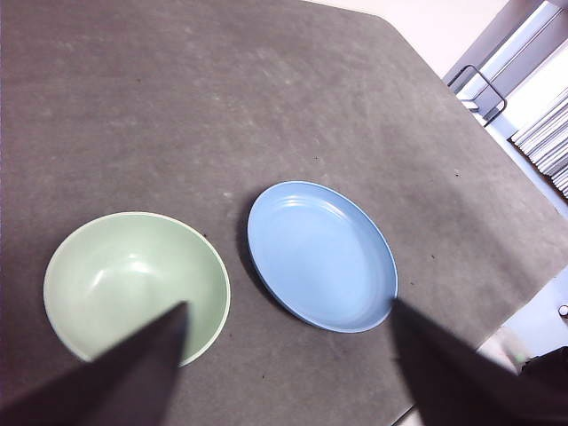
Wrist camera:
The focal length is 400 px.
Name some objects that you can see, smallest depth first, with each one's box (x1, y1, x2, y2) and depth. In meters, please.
green bowl: [43, 212, 230, 366]; 0.348 m
blue plate: [248, 181, 398, 333]; 0.485 m

